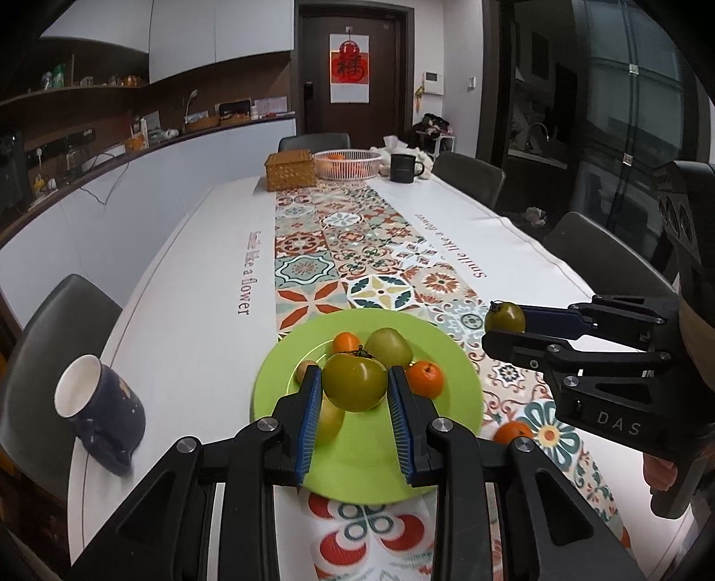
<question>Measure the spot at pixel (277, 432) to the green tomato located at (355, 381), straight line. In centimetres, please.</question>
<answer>4.4</answer>
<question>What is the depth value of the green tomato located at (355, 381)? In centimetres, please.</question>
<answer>11.2</answer>
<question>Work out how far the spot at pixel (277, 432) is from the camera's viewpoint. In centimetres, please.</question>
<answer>7.5</answer>
